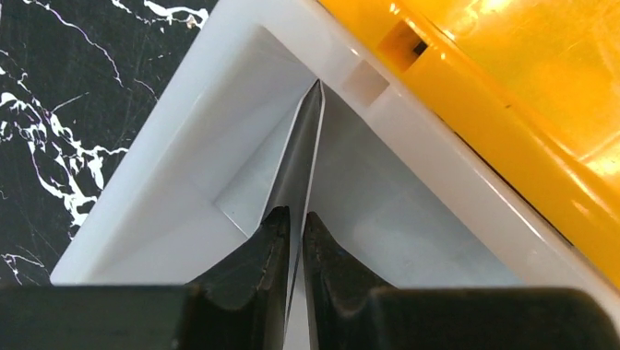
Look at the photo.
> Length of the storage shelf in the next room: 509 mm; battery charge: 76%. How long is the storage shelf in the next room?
The storage shelf in the next room is 509 mm long.
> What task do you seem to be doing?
Handling a thin sheet inside a bin
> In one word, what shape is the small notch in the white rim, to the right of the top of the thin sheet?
Rectangular
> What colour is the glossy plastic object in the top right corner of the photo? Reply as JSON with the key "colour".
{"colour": "yellow-orange"}
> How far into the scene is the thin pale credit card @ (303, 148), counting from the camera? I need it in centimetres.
14.2
